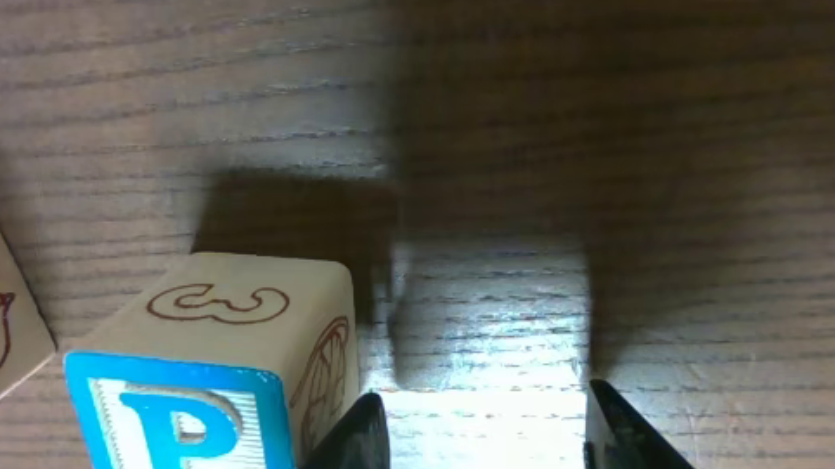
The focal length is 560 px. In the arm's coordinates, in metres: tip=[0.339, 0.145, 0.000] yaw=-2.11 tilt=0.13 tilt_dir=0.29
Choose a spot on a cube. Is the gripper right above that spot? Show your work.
Cube: at (213, 372)
Going straight down, the gripper lands at: (477, 399)
Error right in the picture ≈ -0.031 m
Error up in the picture ≈ 0.023 m
Picture right, in the arm's axes = (cos(yaw), sin(yaw)) = (cos(-2.11), sin(-2.11)) = (-0.513, -0.858)
Picture up, in the arm's axes = (-sin(yaw), cos(yaw)) = (0.858, -0.513)
Move = error right × picture right + error up × picture up = -0.031 × (-0.513, -0.858) + 0.023 × (0.858, -0.513) = (0.036, 0.015) m
Goal = tip + move = (0.339, 0.145) + (0.036, 0.015) = (0.375, 0.160) m
Length of the move = √(0.036² + 0.015²) = 0.039 m
Lined up (within 0.02 m)? 0.039 ≥ 0.02, so no
